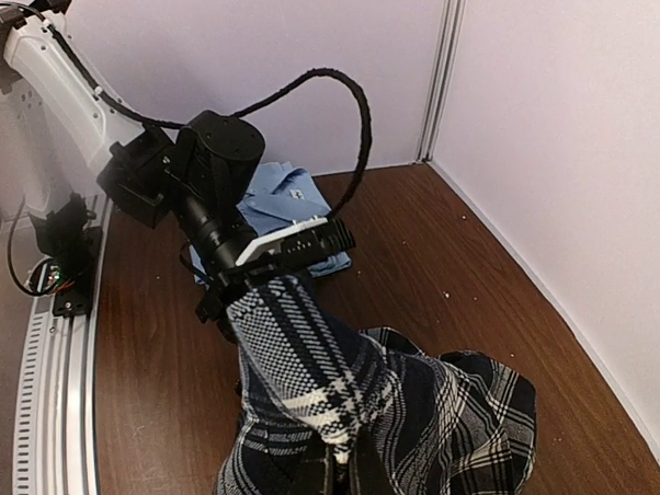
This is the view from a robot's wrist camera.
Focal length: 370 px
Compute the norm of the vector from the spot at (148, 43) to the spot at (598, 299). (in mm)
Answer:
Approx. 856 millimeters
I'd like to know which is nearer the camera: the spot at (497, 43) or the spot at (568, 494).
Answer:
The spot at (568, 494)
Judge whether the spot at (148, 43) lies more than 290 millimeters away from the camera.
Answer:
Yes
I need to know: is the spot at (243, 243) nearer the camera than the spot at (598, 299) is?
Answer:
Yes
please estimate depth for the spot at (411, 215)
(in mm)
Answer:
Approx. 696 millimeters
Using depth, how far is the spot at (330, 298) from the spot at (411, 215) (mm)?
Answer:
Approx. 258 millimeters
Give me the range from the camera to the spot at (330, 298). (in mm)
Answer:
Approx. 540 millimeters
